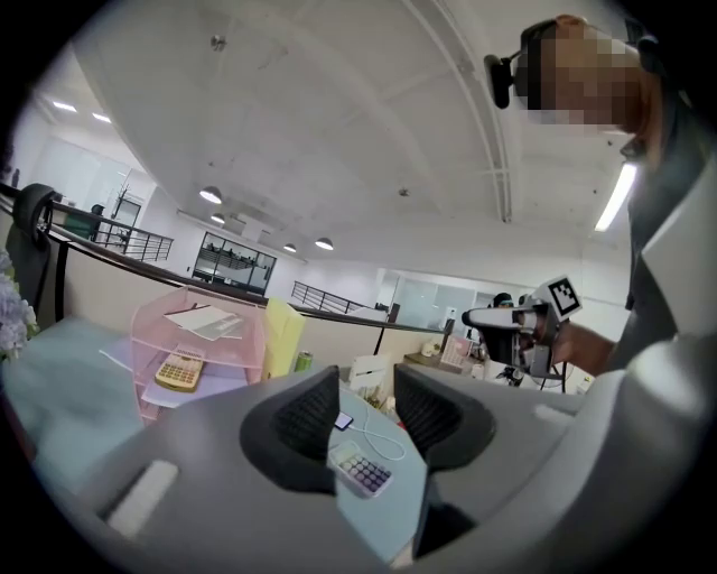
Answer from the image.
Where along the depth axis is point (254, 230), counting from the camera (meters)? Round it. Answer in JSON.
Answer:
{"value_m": 5.6}
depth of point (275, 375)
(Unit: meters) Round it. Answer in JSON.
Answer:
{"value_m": 0.3}
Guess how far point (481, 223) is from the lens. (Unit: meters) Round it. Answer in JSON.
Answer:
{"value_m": 3.1}
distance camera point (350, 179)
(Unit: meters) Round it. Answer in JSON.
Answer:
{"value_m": 3.5}
